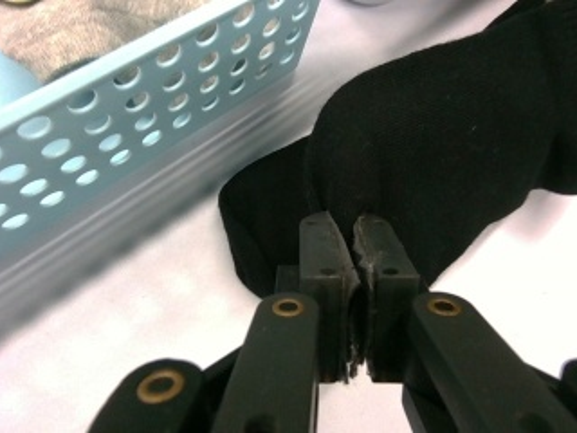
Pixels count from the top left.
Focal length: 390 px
The range from the camera to the black knit near (x=451, y=152) is 13.1 centimetres.
The depth of the point at (x=318, y=284) is 7.6 centimetres.
The z-distance from the camera to the point at (x=285, y=159) is 19.0 centimetres.
Out of the point at (x=183, y=331) and the point at (x=549, y=197), the one further from the camera is the point at (x=549, y=197).
Given the point at (x=527, y=22) and the point at (x=370, y=31), the farther one from the lens is the point at (x=370, y=31).
Along the camera's viewing axis, the point at (x=49, y=307) is 16.7 centimetres out.
